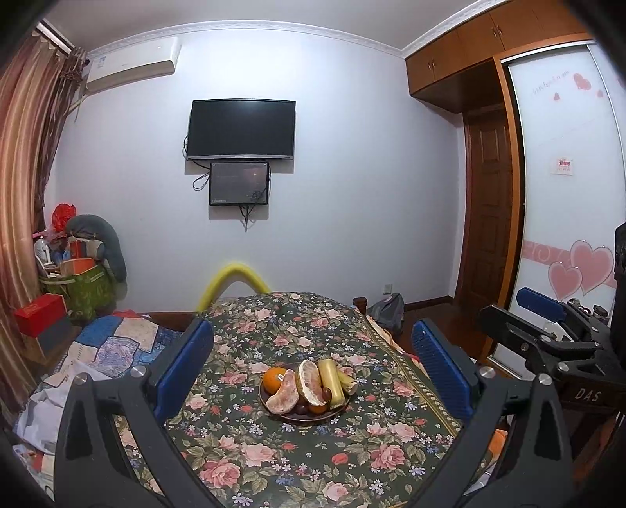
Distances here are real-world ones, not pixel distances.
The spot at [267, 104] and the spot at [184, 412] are one hundred seventy centimetres apart.
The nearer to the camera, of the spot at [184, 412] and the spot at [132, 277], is the spot at [184, 412].
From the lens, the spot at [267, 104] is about one hundred forty-one centimetres away.
